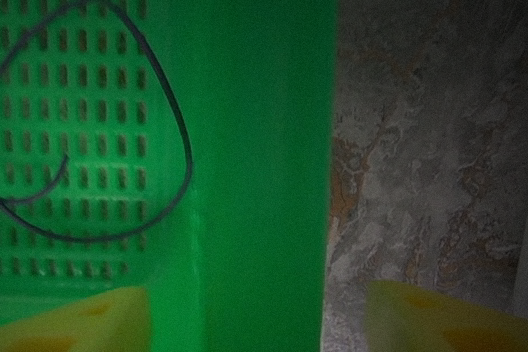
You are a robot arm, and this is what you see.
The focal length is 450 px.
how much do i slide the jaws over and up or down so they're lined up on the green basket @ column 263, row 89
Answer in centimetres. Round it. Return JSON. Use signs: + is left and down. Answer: {"left_cm": 0, "down_cm": -5}
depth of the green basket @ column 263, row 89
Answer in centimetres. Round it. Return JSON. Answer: {"value_cm": 6}
